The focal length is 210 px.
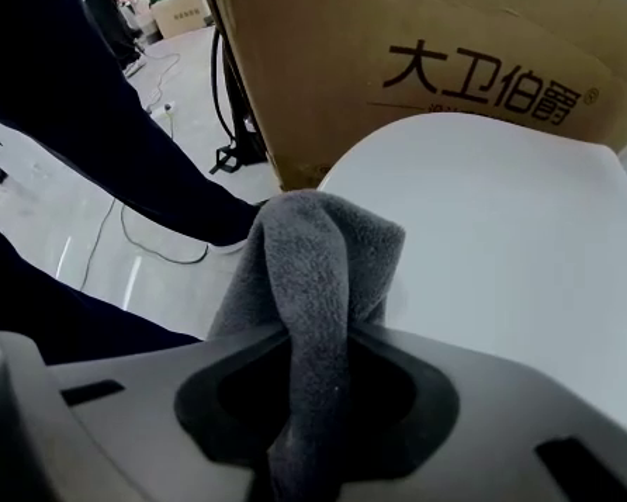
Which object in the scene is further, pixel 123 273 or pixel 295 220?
pixel 123 273

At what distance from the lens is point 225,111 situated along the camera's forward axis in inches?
29.11

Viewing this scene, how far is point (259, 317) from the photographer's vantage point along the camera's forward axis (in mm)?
105

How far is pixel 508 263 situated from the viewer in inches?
5.16

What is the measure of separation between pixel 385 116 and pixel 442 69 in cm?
11.0

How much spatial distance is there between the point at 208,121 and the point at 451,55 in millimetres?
941

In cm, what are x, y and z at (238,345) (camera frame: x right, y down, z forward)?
(-2.9, 3.7, 8.0)

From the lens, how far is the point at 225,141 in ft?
2.390

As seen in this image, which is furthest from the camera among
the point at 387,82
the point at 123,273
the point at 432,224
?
the point at 123,273

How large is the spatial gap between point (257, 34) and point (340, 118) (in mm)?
180

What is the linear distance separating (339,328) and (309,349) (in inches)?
0.63

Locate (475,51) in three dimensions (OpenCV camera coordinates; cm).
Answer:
(20.8, -24.4, 15.6)

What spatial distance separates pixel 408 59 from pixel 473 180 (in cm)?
19.3

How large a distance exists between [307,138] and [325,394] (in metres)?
0.388

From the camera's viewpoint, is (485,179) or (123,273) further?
(123,273)

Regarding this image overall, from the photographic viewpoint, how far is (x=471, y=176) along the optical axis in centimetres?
15.1

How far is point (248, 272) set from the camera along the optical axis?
10.7cm

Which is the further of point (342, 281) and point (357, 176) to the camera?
point (357, 176)

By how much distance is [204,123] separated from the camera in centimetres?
77.8

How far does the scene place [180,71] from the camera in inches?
37.95

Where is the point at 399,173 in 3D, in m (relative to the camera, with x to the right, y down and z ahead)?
(0.070, -0.061, 0.157)

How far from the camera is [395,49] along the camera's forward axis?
18.7cm

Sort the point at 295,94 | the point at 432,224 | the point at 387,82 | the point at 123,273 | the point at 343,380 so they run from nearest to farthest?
the point at 343,380 < the point at 432,224 < the point at 387,82 < the point at 295,94 < the point at 123,273
